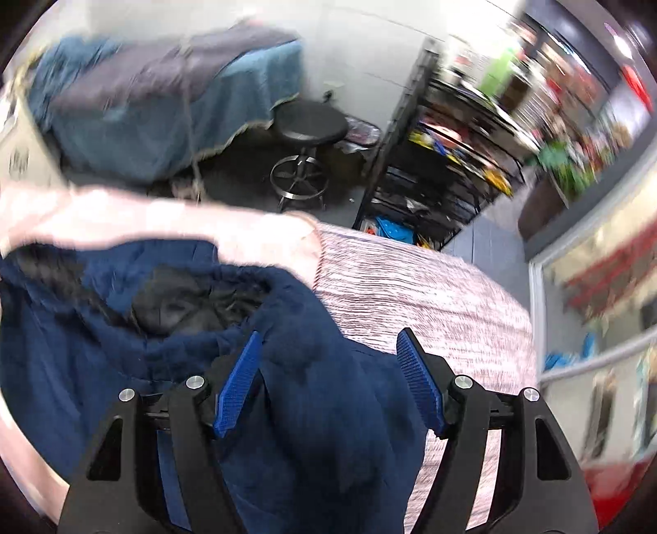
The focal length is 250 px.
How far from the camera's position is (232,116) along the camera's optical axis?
70.5cm

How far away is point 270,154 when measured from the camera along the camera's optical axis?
128.5cm

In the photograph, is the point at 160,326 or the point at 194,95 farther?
the point at 194,95

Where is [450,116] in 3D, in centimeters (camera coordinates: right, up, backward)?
(29.4, 36.1, -47.2)

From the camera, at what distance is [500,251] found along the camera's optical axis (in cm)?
137.5

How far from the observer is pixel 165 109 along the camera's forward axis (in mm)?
579

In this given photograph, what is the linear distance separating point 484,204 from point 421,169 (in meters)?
0.232

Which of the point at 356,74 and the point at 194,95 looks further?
the point at 356,74

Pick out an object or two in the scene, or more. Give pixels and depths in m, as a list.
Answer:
- pink-and-white striped cover [431,295]: 0.270 m

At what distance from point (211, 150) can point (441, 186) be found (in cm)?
80.2

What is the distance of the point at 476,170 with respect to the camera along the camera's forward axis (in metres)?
0.509

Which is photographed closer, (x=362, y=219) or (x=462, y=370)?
(x=462, y=370)

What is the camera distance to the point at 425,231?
33.40 inches

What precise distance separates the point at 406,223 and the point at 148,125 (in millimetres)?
1022

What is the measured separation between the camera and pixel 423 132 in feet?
1.651

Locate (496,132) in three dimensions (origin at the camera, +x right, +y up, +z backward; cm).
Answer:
(40.9, 32.6, -44.6)

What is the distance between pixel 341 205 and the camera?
123.7 cm

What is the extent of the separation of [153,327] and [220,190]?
1110 mm
